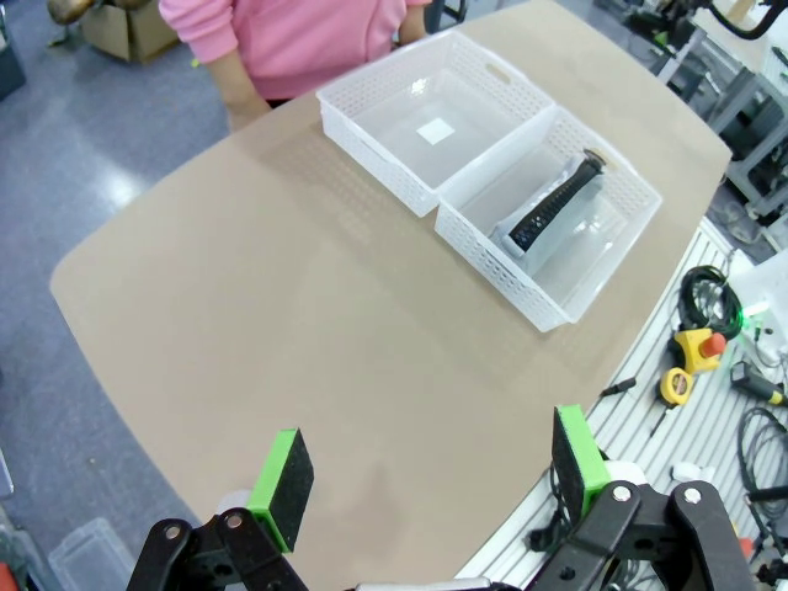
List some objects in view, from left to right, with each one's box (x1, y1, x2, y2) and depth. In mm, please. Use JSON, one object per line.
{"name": "clear plastic container", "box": [49, 517, 134, 591], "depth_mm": 1021}
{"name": "cardboard box", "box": [80, 0, 179, 62], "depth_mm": 1612}
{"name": "white plastic basket", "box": [318, 31, 552, 217], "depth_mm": 638}
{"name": "clear plastic container", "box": [318, 31, 661, 331], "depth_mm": 643}
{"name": "white plastic basket", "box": [436, 107, 661, 331], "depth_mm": 567}
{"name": "black remote control", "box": [509, 150, 606, 252], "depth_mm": 495}
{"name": "coiled black cable", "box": [678, 266, 742, 341], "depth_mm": 769}
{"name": "coiled black cable", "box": [736, 406, 788, 521], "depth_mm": 670}

